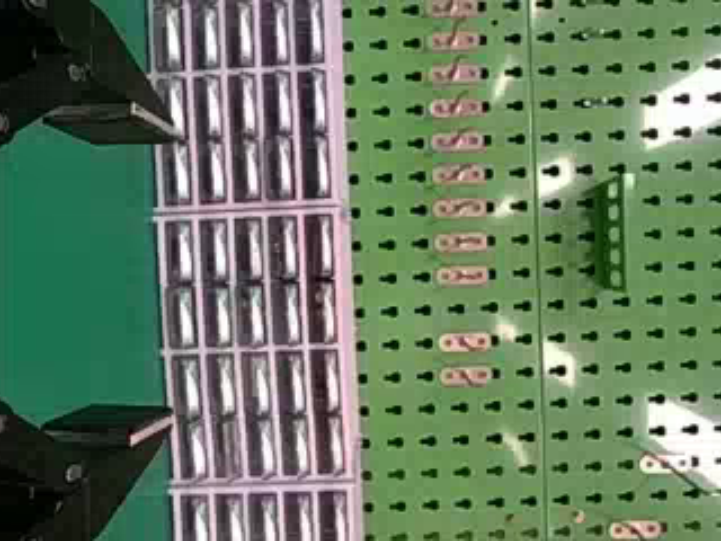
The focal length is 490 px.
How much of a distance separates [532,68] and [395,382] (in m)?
0.51

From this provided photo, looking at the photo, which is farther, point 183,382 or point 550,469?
point 550,469

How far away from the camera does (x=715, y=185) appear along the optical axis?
68.6 centimetres

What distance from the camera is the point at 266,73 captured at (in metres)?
0.59

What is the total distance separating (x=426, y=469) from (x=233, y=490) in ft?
0.95

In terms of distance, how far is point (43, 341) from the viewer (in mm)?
419

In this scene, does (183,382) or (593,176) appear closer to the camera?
(183,382)

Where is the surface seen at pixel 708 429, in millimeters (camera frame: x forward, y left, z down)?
(691, -523, 239)

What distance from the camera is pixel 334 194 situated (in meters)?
0.58

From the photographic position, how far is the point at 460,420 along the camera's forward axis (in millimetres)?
722

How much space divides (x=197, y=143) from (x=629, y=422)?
71.6cm

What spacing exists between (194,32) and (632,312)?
2.300 ft

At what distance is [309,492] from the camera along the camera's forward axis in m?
0.59

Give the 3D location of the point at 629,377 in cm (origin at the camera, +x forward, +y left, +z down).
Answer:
(69.9, -40.3, 16.0)

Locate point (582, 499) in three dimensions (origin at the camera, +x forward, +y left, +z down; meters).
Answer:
(0.706, -0.335, 0.345)

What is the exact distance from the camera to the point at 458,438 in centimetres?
73.8

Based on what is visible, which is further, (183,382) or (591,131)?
(591,131)

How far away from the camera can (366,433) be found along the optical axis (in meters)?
0.73

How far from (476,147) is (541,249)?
0.18 m

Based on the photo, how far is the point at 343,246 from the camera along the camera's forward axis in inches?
26.52

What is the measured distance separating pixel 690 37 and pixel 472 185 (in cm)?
39.1
